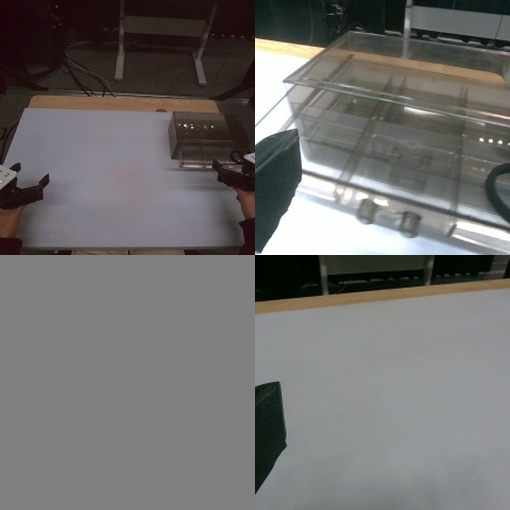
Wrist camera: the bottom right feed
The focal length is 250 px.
(1) Depth to point x=393, y=502, please.
Solution: 174 mm.
(2) Check: point x=431, y=459 nearer than 100 mm to camera? Reply YES or NO.
Solution: NO.
(3) What is the depth value of point x=491, y=438?
Solution: 220 mm.
(4) Along the viewing direction, how far away is point x=388, y=340?
Solution: 337 mm.
(5) Which object, point x=266, y=447 or point x=338, y=310, has more distance to the camera?
Solution: Point x=338, y=310.
